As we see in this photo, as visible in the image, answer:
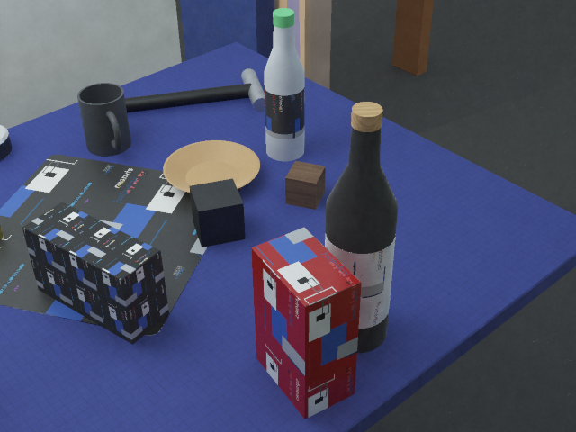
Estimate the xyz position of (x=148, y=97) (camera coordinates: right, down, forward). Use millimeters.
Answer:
(-235, -200, 1382)

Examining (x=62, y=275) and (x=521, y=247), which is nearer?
(x=62, y=275)

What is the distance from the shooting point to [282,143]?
1.249 metres

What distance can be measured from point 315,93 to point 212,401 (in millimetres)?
702

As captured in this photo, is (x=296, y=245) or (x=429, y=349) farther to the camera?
(x=429, y=349)

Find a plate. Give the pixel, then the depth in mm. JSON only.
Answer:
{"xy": [211, 164], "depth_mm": 1255}

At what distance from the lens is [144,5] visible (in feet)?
5.538

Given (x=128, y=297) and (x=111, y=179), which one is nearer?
(x=128, y=297)

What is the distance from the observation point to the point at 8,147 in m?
1.279

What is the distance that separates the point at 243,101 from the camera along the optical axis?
4.658ft

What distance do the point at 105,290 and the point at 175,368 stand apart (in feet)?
0.390

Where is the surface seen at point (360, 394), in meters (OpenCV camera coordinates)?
(0.079, 0.196, 0.899)

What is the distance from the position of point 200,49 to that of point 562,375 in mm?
1461

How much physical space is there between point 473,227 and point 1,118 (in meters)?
0.950

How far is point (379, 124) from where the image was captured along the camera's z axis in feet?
2.606

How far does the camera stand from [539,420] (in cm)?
182.3

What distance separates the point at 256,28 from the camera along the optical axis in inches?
91.88

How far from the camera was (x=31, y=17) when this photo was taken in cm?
153.0
